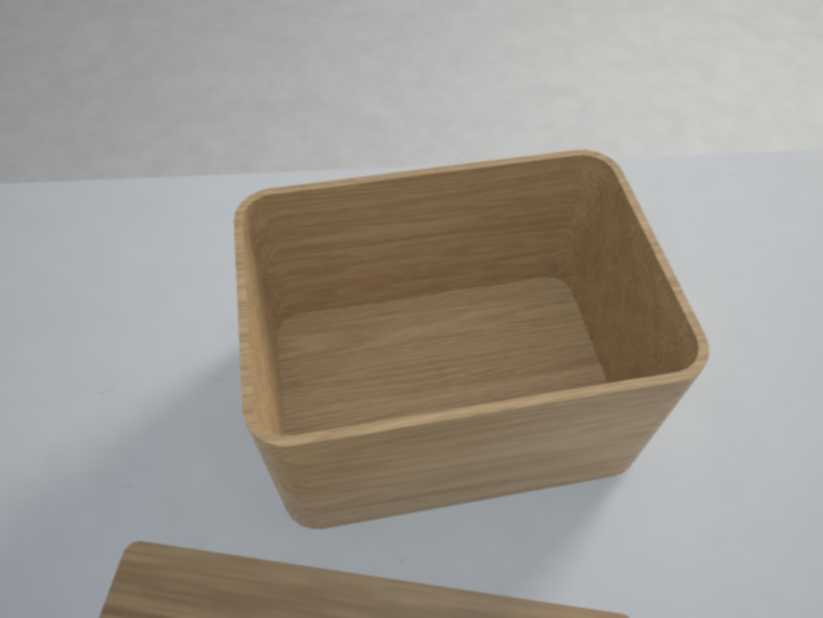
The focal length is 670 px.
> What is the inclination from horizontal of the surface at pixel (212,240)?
Approx. 0 degrees
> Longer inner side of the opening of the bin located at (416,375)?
Approx. 21cm
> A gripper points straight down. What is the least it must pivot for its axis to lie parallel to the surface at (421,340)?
Approx. 90 degrees
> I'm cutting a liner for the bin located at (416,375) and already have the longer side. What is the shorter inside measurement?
Approx. 15cm
